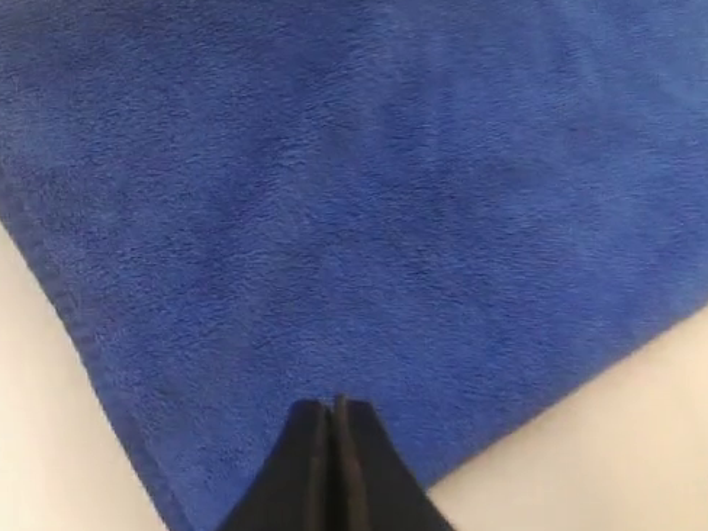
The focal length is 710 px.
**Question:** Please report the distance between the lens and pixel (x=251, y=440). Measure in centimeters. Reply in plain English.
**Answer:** Estimated at 21.8 cm.

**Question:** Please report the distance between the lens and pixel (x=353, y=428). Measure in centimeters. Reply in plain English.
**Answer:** Estimated at 10.3 cm.

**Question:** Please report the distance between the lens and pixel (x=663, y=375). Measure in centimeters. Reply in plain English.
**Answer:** Estimated at 28.0 cm.

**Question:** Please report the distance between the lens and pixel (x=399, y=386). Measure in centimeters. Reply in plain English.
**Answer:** Estimated at 23.1 cm.

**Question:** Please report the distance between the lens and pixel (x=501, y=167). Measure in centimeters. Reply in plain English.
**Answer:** Estimated at 24.4 cm.

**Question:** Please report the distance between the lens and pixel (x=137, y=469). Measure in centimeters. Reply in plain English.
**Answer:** Estimated at 20.9 cm.

